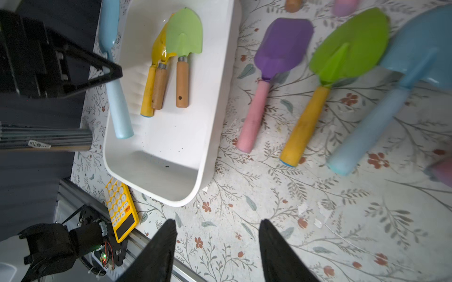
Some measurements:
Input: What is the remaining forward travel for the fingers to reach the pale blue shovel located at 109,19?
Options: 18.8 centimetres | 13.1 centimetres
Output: 18.8 centimetres
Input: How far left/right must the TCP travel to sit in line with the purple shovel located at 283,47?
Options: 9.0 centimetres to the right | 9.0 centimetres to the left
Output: 9.0 centimetres to the right
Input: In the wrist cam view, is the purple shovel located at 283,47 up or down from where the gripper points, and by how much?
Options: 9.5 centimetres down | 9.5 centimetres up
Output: 9.5 centimetres up
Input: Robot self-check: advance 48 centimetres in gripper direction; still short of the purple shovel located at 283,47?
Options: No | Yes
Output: No
